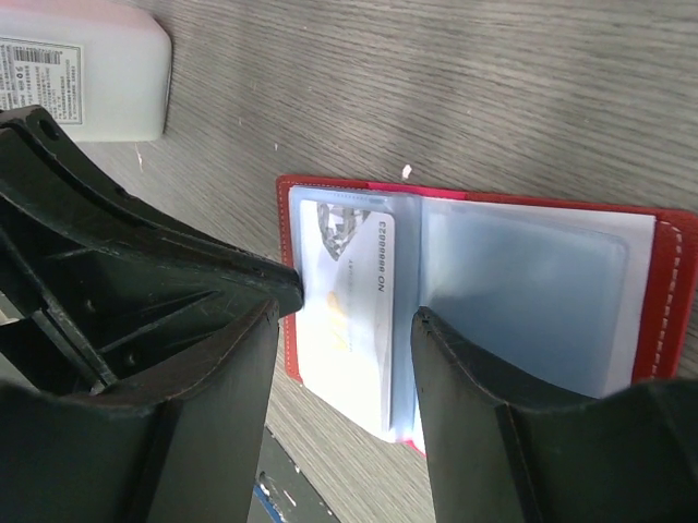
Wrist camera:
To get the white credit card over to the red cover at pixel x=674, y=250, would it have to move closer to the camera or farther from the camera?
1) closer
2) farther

1) closer

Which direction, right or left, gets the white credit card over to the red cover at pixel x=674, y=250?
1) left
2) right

2) right

